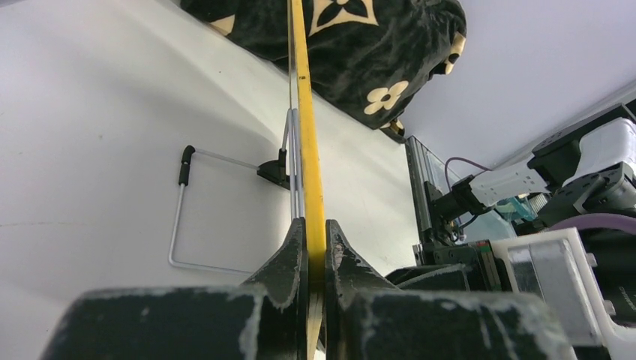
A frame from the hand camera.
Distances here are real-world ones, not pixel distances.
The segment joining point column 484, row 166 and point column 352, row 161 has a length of 65 cm.
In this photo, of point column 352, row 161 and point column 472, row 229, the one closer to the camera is point column 352, row 161.
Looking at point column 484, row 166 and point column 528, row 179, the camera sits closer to point column 528, row 179.
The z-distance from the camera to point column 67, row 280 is 25 cm.
